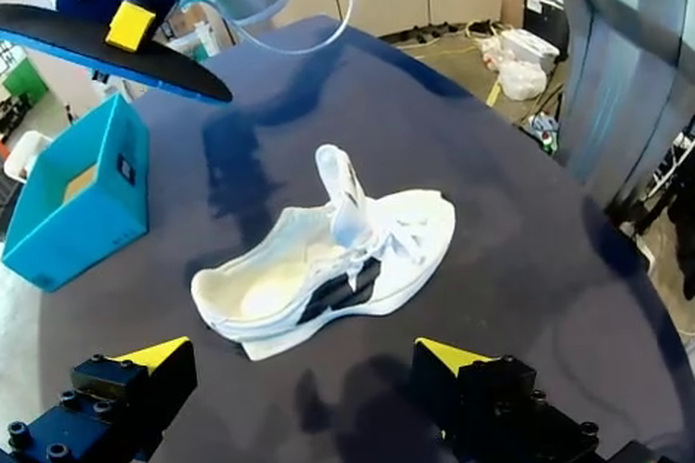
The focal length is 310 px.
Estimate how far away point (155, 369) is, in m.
0.07
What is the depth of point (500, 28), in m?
2.00
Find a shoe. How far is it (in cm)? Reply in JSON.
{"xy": [357, 255], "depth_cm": 26.7}
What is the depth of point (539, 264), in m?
0.29
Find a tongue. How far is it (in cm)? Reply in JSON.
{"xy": [351, 227], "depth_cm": 23.3}
